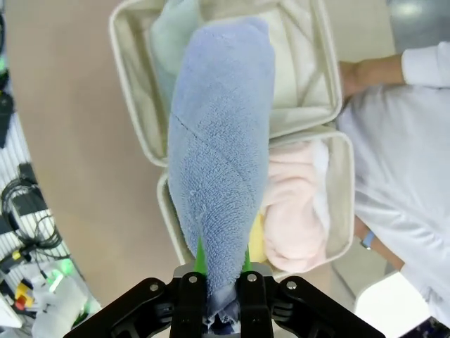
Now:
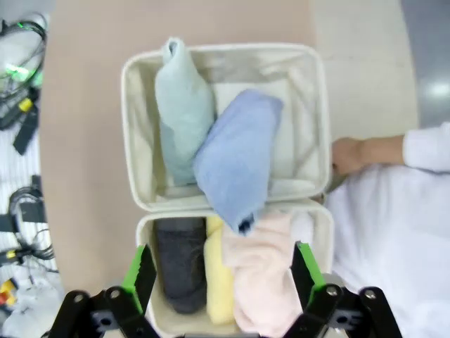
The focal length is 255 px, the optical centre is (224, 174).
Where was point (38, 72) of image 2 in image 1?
[0, 58]
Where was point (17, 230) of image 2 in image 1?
[16, 227]
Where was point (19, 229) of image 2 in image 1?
[18, 226]
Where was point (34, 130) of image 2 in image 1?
[10, 117]
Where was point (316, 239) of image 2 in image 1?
[333, 165]
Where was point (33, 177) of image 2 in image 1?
[20, 166]
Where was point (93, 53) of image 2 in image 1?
[61, 16]
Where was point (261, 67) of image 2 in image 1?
[255, 0]
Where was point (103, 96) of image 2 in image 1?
[81, 58]
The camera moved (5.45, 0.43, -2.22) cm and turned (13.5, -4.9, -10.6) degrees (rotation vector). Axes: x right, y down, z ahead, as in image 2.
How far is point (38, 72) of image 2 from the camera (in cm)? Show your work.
In image 1: (0, 58)
Lens distortion: too large to triangulate
Estimated depth ~ 56.9 cm
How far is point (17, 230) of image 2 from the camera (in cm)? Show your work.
In image 1: (16, 227)
Lens distortion: too large to triangulate
Estimated depth ~ 62.8 cm
